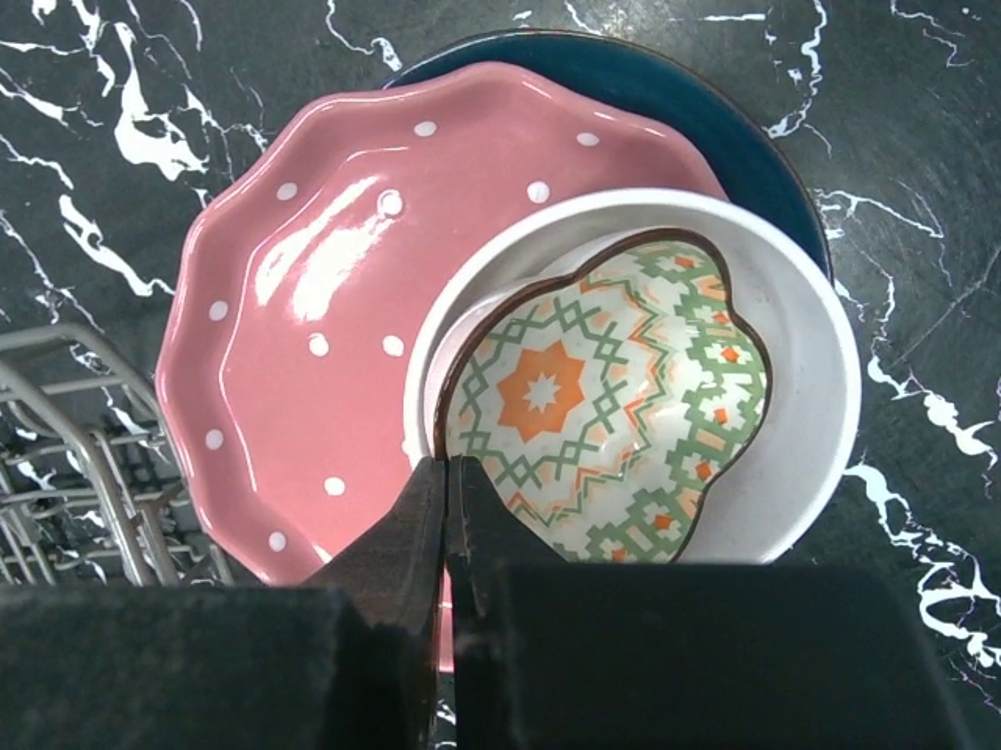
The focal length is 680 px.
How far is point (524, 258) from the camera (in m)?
0.16
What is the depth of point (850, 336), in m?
0.16
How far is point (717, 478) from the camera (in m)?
0.18
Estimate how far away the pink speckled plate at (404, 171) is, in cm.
20.7
